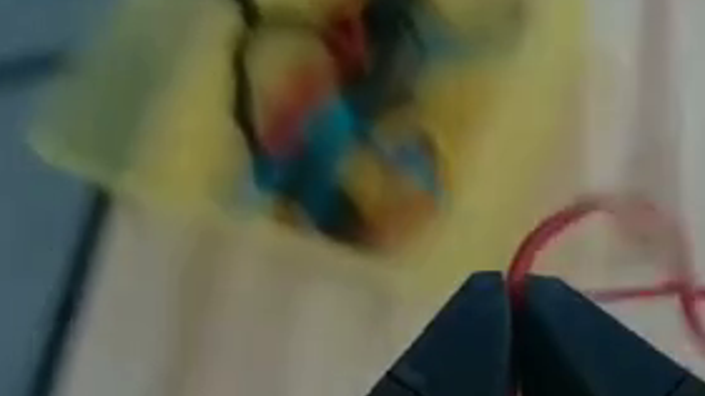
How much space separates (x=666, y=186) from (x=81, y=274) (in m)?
0.322

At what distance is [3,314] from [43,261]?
0.417ft

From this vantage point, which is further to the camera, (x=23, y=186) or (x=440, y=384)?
(x=23, y=186)

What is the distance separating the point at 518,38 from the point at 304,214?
141 millimetres

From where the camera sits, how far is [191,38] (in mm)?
528

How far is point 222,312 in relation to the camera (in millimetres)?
422

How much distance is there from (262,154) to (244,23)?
0.355ft

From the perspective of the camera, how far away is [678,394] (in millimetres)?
69

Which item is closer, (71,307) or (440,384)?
(440,384)

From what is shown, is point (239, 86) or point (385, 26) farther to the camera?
point (239, 86)

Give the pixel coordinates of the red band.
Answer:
(658, 281)

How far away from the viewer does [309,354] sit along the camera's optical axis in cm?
38.8

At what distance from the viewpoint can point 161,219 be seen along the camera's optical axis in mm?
470

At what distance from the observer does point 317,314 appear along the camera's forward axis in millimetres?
395

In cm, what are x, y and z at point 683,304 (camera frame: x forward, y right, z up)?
(31.6, 13.4, -4.3)

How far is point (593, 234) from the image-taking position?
348mm

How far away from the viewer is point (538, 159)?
37.7 cm

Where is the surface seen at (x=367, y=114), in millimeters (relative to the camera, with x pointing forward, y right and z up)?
(422, 9, 43)
